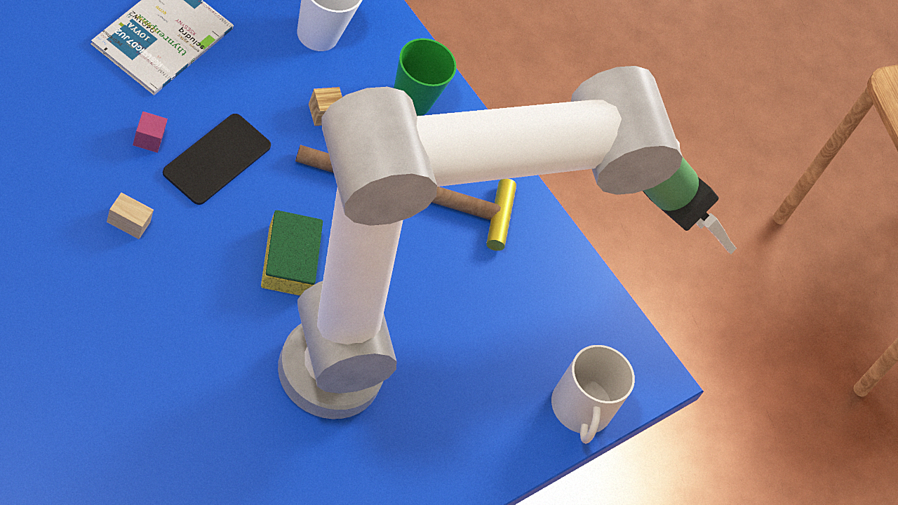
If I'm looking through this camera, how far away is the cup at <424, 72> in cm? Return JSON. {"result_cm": 311}
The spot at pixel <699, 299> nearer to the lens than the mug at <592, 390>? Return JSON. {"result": false}
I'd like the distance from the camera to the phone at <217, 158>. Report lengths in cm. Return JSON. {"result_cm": 296}
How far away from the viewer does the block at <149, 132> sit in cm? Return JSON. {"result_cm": 292}
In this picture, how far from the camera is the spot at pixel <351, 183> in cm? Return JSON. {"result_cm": 232}
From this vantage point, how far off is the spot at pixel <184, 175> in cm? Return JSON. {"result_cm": 293}
